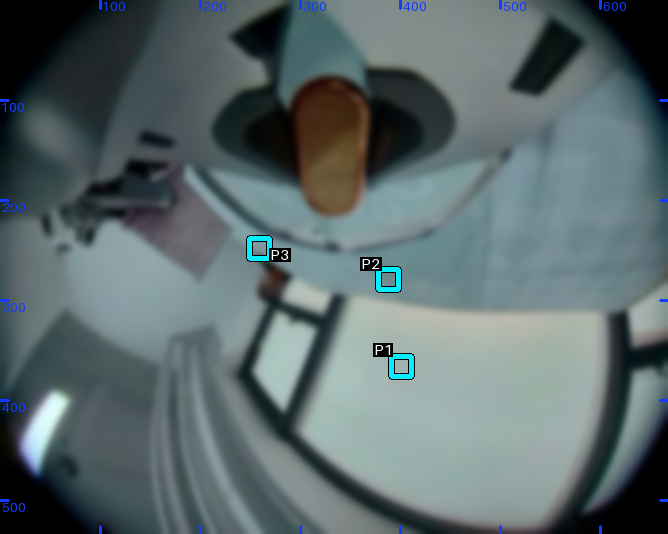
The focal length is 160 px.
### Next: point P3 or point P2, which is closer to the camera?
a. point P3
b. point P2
b.

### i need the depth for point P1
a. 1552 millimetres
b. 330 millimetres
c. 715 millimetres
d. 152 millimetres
c.

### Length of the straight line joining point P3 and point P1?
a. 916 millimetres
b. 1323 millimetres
a.

